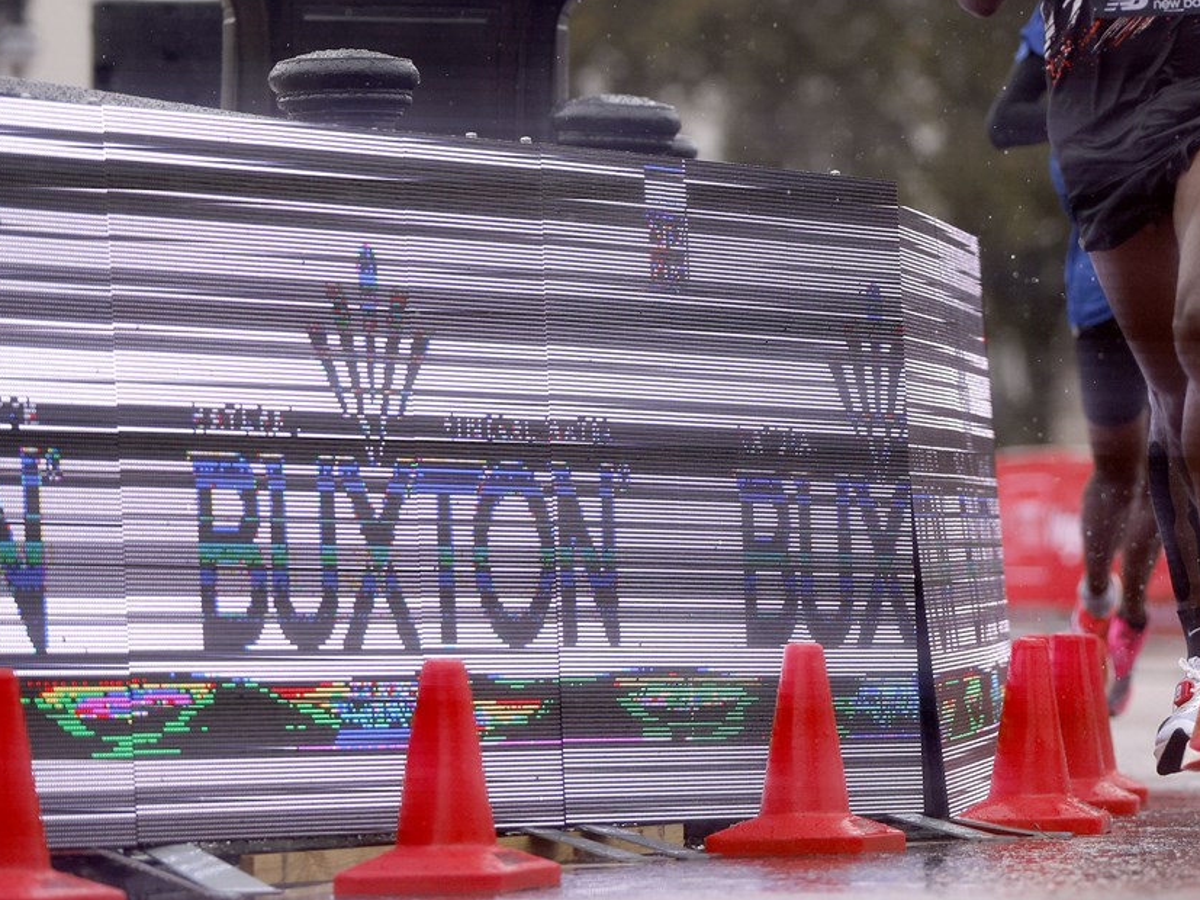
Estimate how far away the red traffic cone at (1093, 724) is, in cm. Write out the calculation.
Edge pixels: (1058, 633), (1118, 816)
True span ≈ 40.5 cm
Span in the image = √((1118 - 1058)² + (816 - 633)²) = 193 px
Focal length ≈ 8680 px
Distance from the camera = focal length × true span / span in the image = 8680 × 40.5 / 193 = 1821.5 cm
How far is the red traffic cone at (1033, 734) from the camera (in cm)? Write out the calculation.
Edge pixels: (1033, 635), (1033, 829)
True span ≈ 37.5 cm
Span in the image = 829 - 635 = 194 px
Distance from the camera = focal length × true span / span in the image = 8680 × 37.5 / 194 = 1677.8 cm
